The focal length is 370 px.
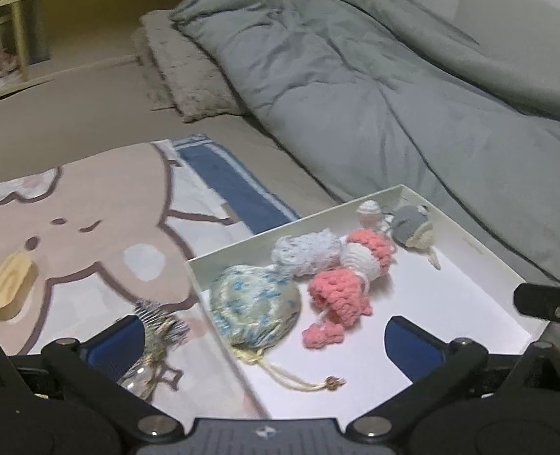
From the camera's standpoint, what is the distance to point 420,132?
0.495 meters

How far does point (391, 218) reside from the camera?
48.7 cm

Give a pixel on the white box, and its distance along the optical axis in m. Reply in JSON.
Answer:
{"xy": [481, 254], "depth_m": 0.398}

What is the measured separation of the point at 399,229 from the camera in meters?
0.442

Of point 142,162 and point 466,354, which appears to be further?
point 142,162

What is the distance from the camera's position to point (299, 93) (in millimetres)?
623

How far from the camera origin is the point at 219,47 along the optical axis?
688 millimetres

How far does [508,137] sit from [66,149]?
763mm

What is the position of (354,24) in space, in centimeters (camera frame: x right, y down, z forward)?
(16.7, -44.3, 69.6)

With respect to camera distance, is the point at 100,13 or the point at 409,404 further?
the point at 100,13

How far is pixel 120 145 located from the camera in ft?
2.097

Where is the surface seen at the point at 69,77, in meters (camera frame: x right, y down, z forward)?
(-0.592, -0.428, 0.842)

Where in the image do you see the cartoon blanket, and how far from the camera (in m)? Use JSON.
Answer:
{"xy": [79, 190], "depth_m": 0.485}

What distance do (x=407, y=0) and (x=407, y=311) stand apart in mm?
834

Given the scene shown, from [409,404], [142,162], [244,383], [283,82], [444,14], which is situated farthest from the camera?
[444,14]

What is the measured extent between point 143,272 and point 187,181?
167 millimetres

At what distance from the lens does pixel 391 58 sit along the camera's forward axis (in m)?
0.642

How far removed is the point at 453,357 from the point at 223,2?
32.06 inches

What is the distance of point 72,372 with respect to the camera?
0.237 ft
